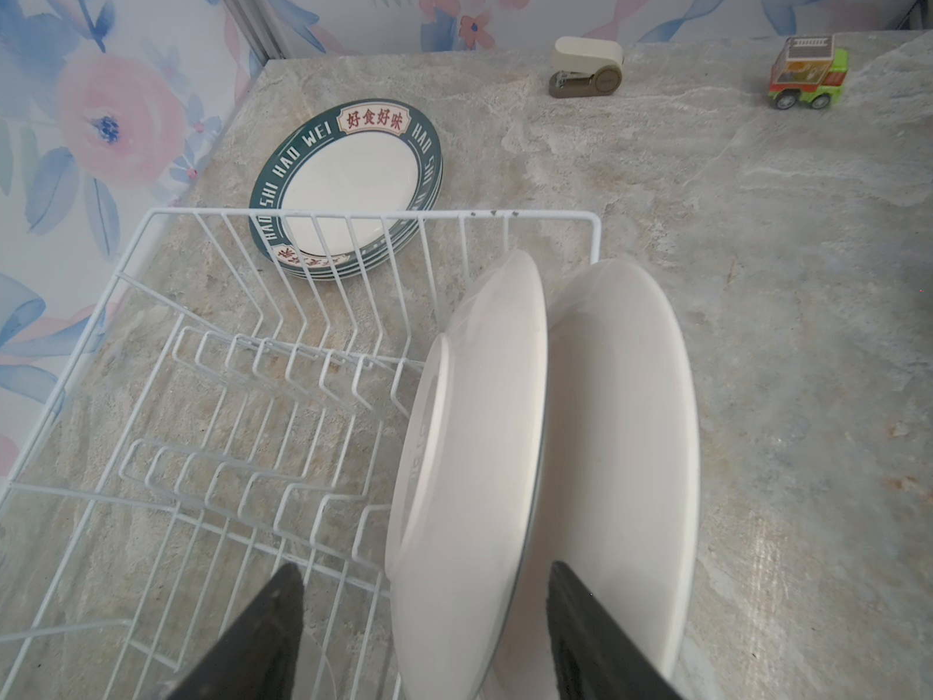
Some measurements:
Would a person carrying the small toy car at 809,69 over to the plate at 489,467 have to move it toward the right or the left side of the photo?
left
Which vertical direction in the image should the gripper move in to line up with the plate at 489,467?
up
The plate at 489,467 doesn't move. Which way, right or left, does the dish rack at 213,464 need to travel in the image to reach it?
right
Is the small toy car down or up from the plate at 489,467, going by the image?
up
The dish rack at 213,464 remains still. In the picture, must the small toy car travel down or up to get to it?
down
The plate at 489,467 is fixed in place. Closer to the camera or farther from it: which way does the dish rack at 213,464 have to go to reach it?
closer
Destination is the plate at 489,467. Moving the small toy car there: closer to the camera or farther from the camera?
closer
